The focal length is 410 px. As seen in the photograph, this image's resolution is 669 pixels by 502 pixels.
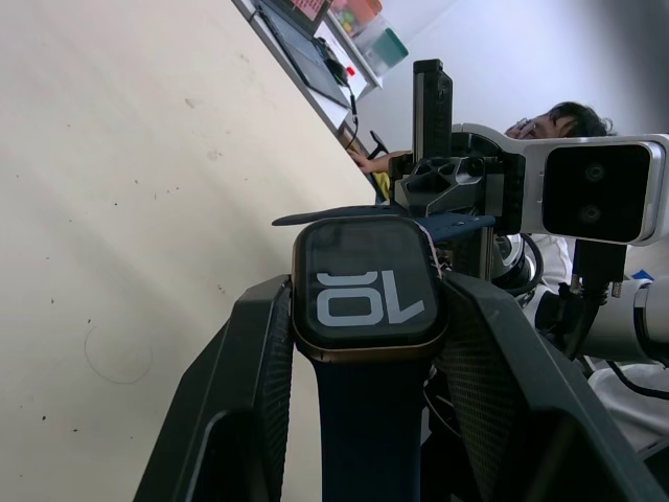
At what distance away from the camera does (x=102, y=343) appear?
170 millimetres

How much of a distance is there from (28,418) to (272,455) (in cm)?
11.8

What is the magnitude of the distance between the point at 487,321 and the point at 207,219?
23.8 centimetres

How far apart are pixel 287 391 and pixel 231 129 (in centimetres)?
34.4

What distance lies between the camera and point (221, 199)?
305 millimetres

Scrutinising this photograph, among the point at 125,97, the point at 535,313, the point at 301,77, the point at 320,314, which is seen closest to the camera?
the point at 320,314

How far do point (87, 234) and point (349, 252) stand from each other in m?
0.152

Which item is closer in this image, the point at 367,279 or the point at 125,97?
the point at 367,279

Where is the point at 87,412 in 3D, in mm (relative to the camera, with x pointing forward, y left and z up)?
(151, 92, -60)

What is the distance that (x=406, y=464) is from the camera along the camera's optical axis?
94 millimetres

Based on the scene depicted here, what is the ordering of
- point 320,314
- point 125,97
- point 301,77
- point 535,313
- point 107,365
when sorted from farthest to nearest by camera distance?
point 301,77
point 535,313
point 125,97
point 107,365
point 320,314

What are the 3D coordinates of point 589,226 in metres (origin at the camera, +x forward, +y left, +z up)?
(0.173, -0.108, 0.010)

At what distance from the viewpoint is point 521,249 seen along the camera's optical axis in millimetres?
299

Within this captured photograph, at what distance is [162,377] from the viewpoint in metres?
0.185

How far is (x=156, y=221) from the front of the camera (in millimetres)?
236

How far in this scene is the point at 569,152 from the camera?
173 millimetres

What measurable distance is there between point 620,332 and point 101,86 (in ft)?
1.308

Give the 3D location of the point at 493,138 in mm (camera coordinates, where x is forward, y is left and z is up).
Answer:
(198, -77, 54)

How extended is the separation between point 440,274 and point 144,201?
19.8 centimetres

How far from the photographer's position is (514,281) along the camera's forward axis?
1.015ft

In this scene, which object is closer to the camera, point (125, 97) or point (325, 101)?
point (125, 97)

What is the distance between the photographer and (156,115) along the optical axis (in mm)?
294

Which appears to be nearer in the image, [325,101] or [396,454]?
[396,454]
